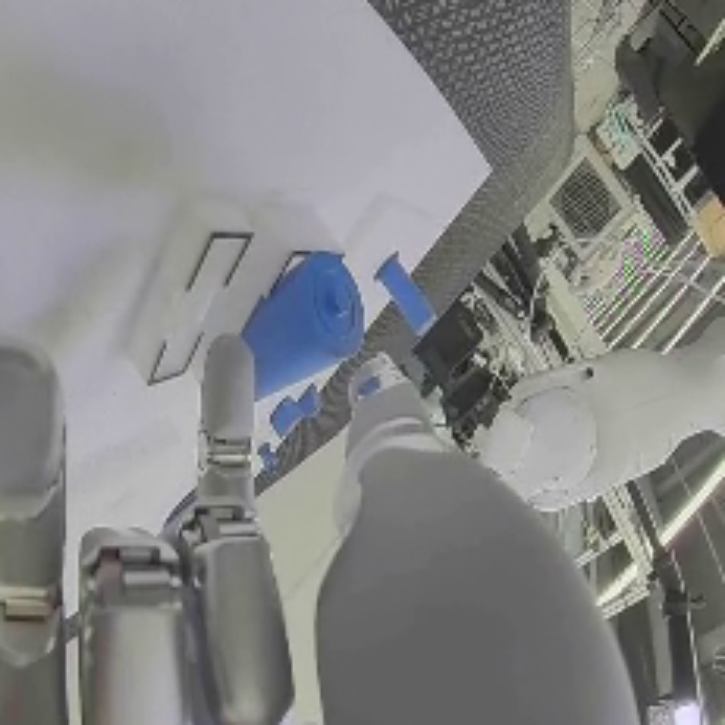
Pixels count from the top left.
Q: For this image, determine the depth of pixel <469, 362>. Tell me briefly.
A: Roughly 186.8 cm from the viewpoint.
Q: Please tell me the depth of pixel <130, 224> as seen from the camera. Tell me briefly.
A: Roughly 10.7 cm.
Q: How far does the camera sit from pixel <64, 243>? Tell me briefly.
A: About 9.1 cm.
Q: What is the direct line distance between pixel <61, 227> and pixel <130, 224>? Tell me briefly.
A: 2.1 cm or so.
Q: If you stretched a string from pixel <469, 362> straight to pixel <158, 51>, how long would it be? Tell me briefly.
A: About 185.7 cm.
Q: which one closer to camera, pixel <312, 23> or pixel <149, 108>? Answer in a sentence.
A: That would be pixel <149, 108>.
